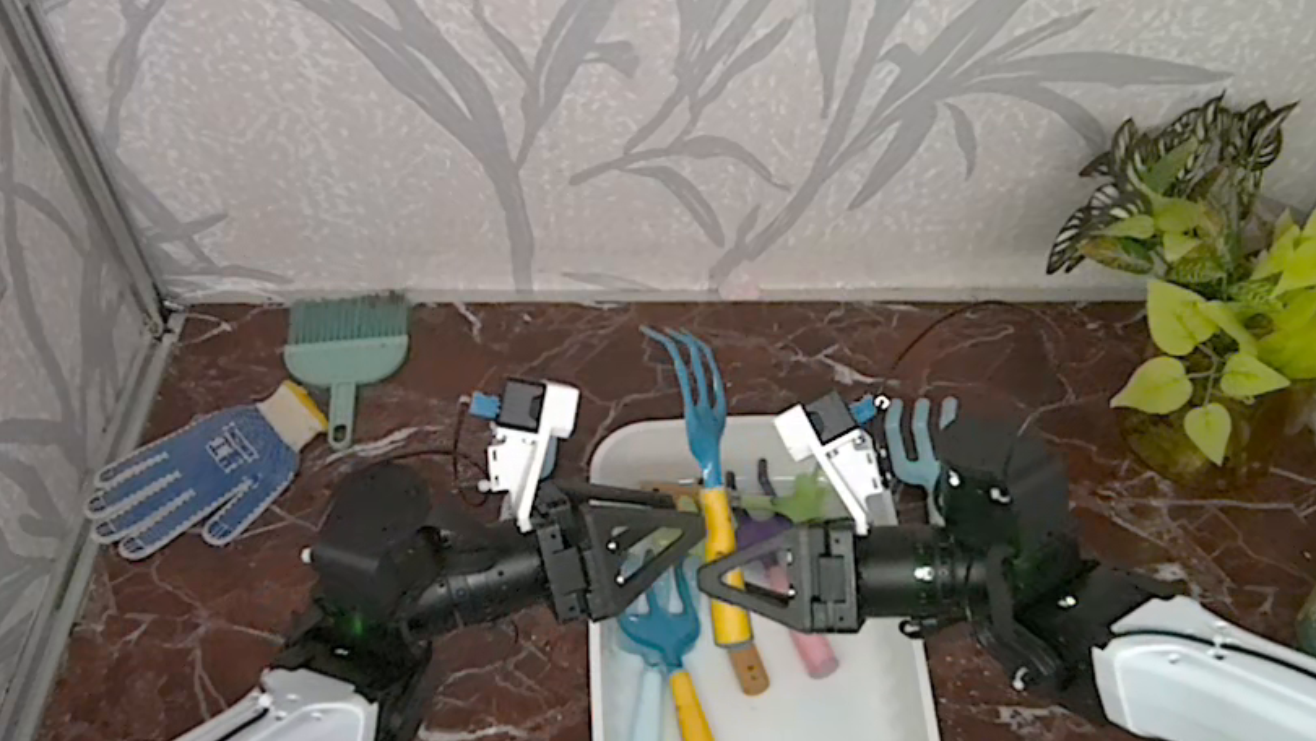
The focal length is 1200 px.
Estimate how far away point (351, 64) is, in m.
1.062
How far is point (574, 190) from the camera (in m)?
1.172
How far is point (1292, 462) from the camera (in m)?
1.085
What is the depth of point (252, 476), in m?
1.083
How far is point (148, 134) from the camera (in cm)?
111.6
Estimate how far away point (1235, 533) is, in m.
1.058
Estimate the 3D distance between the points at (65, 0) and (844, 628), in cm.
83.0
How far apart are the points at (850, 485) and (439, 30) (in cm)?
57.2
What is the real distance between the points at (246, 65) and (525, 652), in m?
0.571
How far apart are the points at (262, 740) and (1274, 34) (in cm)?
99.2
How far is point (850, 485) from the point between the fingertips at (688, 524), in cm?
10.6
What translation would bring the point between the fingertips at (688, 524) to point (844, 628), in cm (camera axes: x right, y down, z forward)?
8.9, 5.3, -6.8
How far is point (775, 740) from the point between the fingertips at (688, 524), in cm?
25.8
